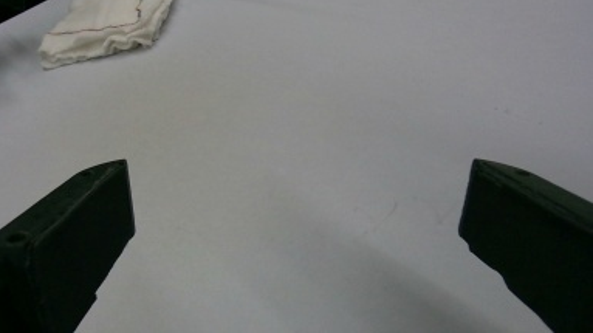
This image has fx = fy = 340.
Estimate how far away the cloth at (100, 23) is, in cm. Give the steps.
Physical size ~ 14.6 cm
Opposite edges: (44, 37), (171, 7)
Apparent size = sqrt((171 - 44)**2 + (37 - 7)**2) = 130 px
Depth = focal length * physical size / apparent size = 340 * 14.6 / 130 = 38.2 cm
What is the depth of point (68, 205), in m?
0.067
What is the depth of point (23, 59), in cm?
39.3
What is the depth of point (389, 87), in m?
0.203
